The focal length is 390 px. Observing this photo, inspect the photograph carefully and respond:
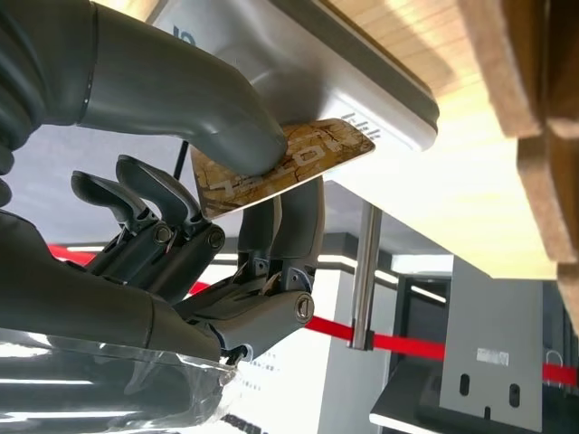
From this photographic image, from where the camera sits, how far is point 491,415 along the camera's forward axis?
0.85 meters

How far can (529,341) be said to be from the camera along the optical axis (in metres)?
0.90

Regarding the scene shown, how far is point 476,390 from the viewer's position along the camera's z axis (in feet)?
2.92

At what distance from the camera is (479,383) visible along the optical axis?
2.932 feet

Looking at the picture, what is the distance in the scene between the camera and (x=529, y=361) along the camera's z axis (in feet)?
2.88

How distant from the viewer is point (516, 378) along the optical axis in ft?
2.86
